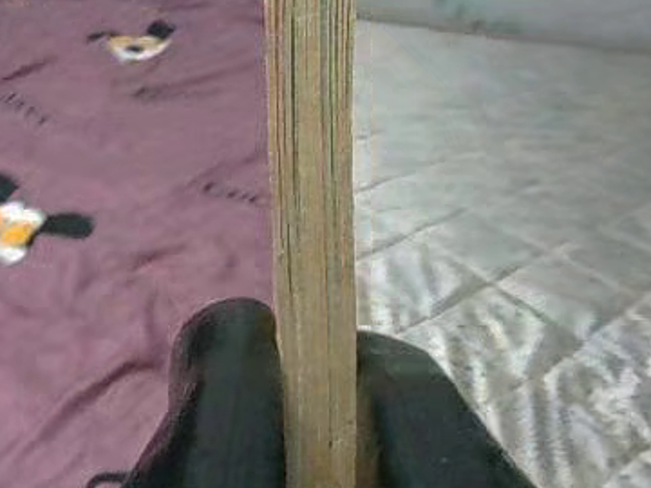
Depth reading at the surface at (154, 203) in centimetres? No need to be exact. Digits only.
70
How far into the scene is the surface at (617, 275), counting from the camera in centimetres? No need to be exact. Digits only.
75
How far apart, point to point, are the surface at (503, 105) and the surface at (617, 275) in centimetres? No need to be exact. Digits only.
41
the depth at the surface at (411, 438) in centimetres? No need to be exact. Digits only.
7
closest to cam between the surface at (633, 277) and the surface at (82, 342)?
surface at (82, 342)
